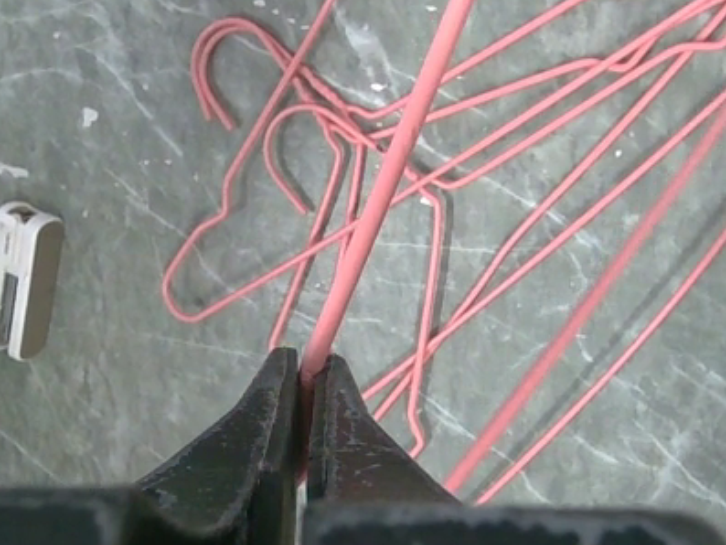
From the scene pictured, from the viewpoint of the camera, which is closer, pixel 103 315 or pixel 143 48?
pixel 143 48

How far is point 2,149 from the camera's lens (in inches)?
18.71

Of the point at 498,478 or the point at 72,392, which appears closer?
the point at 498,478

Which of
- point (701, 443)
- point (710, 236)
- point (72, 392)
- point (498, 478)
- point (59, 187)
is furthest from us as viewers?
point (72, 392)

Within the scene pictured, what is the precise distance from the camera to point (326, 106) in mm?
403

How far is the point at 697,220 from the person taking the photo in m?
0.362

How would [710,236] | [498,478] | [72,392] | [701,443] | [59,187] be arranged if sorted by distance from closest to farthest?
[710,236] → [701,443] → [498,478] → [59,187] → [72,392]

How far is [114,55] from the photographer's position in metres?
0.435

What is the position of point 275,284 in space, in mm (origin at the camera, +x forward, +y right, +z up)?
(439, -54, -7)

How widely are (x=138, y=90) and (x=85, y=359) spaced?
7.53 inches

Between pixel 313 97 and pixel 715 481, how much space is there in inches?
12.01

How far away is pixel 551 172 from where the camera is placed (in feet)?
1.235

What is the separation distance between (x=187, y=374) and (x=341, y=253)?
0.463 ft

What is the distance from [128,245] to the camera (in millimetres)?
464

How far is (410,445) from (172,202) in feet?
0.691

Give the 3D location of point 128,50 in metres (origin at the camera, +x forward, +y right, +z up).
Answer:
(0.431, -0.142, 0.134)

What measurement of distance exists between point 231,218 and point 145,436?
17.4 centimetres

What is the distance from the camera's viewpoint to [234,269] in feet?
1.460

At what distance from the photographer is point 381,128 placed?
0.397m

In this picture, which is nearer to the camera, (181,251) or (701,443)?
(701,443)

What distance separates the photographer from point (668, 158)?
35.9cm

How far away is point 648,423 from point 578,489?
2.23 inches

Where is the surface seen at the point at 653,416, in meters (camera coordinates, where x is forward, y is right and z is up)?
(0.390, 0.158, -0.078)
